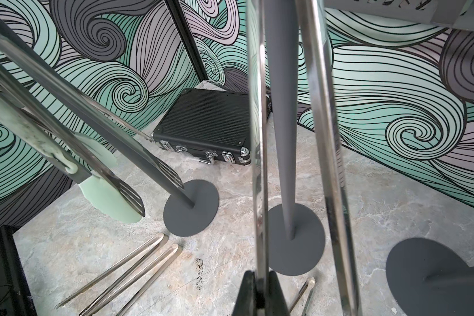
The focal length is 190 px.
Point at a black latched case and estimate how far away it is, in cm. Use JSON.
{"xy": [204, 126], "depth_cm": 54.4}
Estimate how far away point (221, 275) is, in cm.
38.9
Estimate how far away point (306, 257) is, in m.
0.388
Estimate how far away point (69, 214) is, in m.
0.523
